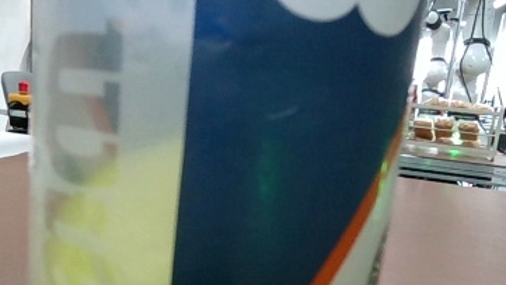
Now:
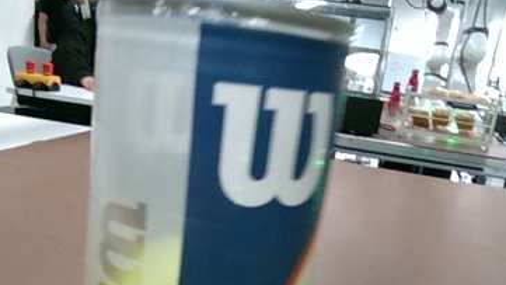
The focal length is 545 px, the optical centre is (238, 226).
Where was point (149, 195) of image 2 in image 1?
[127, 3]
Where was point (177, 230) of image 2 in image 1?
[179, 66]
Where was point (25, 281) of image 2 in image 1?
out of view
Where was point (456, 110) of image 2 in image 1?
[459, 120]
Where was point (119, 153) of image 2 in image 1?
out of view
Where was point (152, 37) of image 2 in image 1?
out of view
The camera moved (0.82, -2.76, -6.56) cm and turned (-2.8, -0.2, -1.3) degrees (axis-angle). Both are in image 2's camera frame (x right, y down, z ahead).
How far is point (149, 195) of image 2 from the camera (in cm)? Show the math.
Same point in image 1: (127, 3)
Lens distortion: small
Without the rotation = (127, 3) rotated by (2.8, 0.2, 1.3) degrees = (132, -31)
Parallax in y = -31 - 195 = -226 px
Pixels from centre = -31 - 226 = -257 px
Depth = (focal length * move down - pixels from centre * move ahead) / parallax = (545 * (-2.76) - (-257) * (-6.56)) / (-226) = (-1504.2 - 1685.92) / (-226) = -3190.12 / (-226) = 14.1 cm
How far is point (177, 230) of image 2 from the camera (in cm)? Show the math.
Same point in image 1: (179, 66)
Lens distortion: small
Without the rotation = (179, 66) rotated by (2.8, 0.2, 1.3) degrees = (184, 35)
Parallax in y = 35 - 230 = -195 px
Pixels from centre = 35 - 226 = -191 px
Depth = (focal length * move down - pixels from centre * move ahead) / parallax = (545 * (-2.76) - (-191) * (-6.56)) / (-195) = (-1504.2 - 1252.96) / (-195) = -2757.16 / (-195) = 14.1 cm
